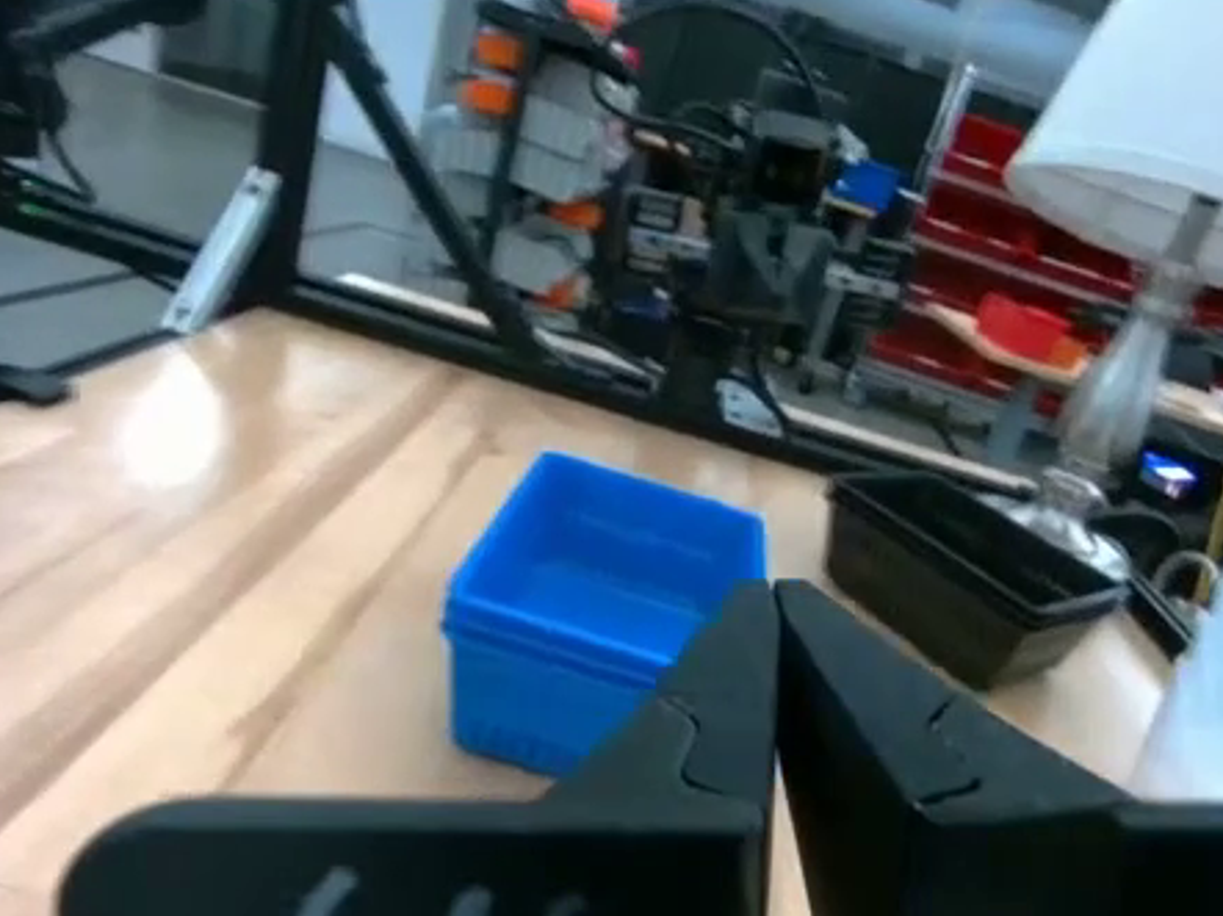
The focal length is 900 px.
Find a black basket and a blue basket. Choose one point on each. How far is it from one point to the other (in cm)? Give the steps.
Black basket: at (969, 585), depth ≈ 47.5 cm
Blue basket: at (601, 571), depth ≈ 44.3 cm
Offset in the image plane ≈ 19.3 cm
Depth offset = 47.5 − 44.3 = 3.2 cm
Total distance = √(offset in the image plane² + depth offset²) = √(19.3² + 3.2²) = 19.6 cm
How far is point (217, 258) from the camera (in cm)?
65.4
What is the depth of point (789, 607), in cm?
9.5
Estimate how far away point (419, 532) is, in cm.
47.2
